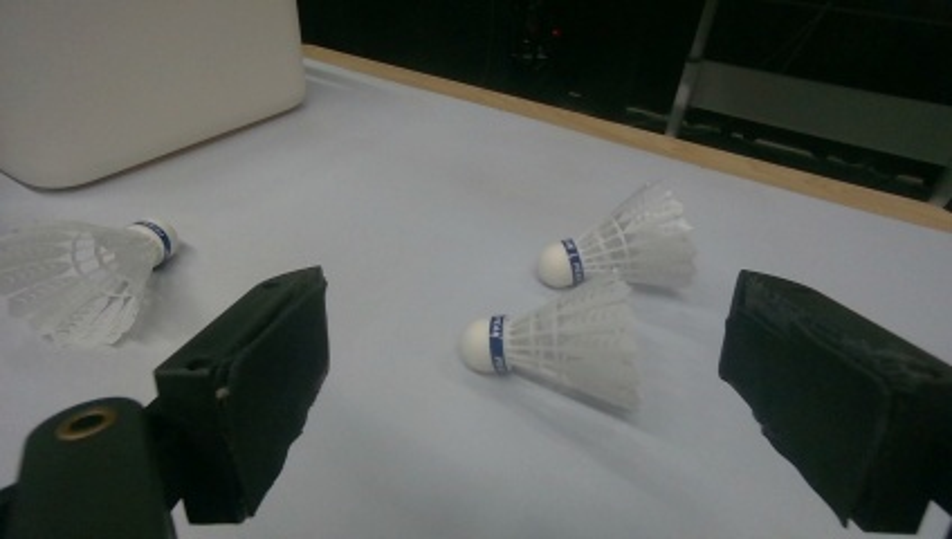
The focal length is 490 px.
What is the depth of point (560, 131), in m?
0.465
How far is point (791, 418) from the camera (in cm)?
7.5
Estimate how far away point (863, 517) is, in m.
0.062
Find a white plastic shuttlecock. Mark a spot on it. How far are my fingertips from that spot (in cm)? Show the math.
Where the fingertips would meet: pixel (513, 297), depth ≈ 11.2 cm
White plastic shuttlecock: pixel (77, 266), depth ≈ 22.9 cm
Ahead = object depth - fingertip depth = 22.9 - 11.2 = 11.7 cm
Right of the fingertips ≈ -19.7 cm
Down from the fingertips ≈ -0.8 cm
Distance = √(ahead² + right² + down²) = √(11.7² + (-19.7)² + (-0.8)²) = 22.9 cm
